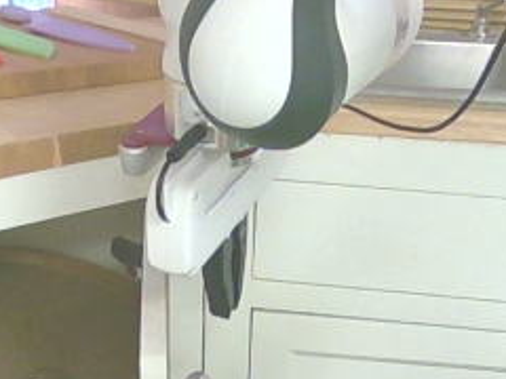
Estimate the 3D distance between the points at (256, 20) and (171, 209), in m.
0.173
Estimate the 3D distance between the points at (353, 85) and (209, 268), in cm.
24.7
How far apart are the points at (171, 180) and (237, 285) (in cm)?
17.7
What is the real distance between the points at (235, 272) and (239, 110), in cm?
27.1
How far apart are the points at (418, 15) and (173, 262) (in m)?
0.226
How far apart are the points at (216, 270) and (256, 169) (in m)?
0.088
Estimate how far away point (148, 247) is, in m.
0.580
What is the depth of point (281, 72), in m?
0.419
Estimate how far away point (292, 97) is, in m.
0.426
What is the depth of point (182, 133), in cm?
58.4
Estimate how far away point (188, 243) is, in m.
0.566
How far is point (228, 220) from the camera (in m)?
0.624
